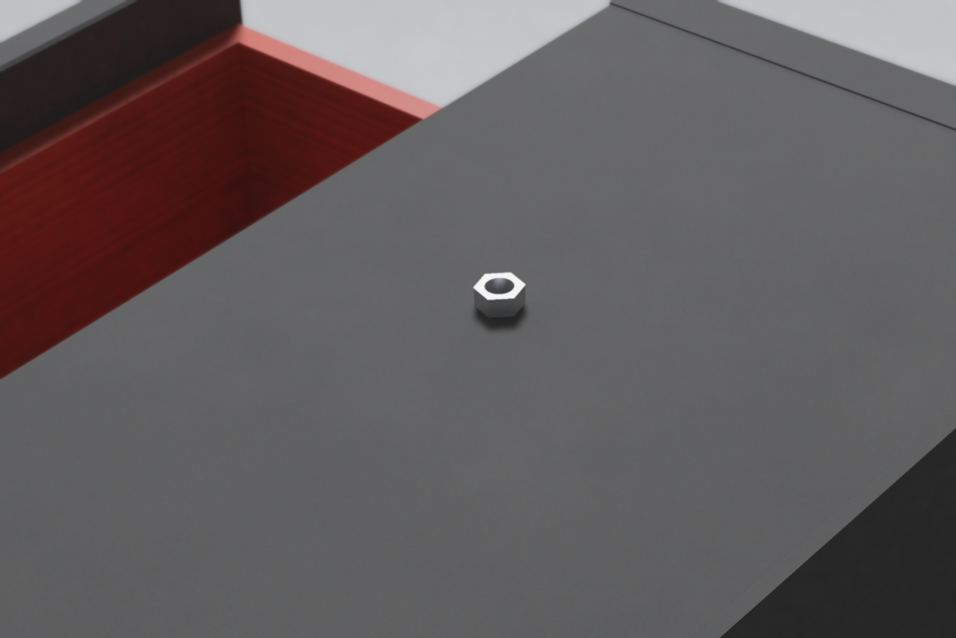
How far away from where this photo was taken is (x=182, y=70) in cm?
75.2

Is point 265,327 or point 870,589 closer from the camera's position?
point 870,589

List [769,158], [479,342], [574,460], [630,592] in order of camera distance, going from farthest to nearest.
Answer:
[769,158], [479,342], [574,460], [630,592]

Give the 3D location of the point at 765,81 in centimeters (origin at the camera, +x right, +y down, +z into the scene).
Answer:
(7.0, -5.8, 65.1)

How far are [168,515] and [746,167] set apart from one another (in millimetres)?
174

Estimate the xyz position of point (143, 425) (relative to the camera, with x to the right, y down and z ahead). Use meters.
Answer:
(-0.068, 0.022, 0.544)

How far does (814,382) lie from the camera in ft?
1.801

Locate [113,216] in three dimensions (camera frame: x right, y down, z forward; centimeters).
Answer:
(-10.3, -2.9, 75.0)

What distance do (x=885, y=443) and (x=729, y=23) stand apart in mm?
175

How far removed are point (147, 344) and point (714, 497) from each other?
13.0 centimetres

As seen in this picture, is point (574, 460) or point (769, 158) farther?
point (769, 158)

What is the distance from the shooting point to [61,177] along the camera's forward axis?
728 mm

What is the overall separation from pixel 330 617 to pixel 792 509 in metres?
0.093

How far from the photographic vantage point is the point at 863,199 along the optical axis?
1.988ft

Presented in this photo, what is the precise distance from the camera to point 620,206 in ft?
1.989

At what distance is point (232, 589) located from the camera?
50.1 cm

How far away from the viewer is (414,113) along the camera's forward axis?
0.729 m

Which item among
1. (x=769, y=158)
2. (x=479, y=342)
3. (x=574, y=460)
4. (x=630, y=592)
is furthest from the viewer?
(x=769, y=158)

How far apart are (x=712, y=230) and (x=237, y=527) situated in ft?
0.465

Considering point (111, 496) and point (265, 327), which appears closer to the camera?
point (111, 496)

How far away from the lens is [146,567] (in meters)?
0.507

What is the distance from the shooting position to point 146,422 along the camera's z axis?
0.545m

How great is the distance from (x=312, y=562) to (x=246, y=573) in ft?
0.042
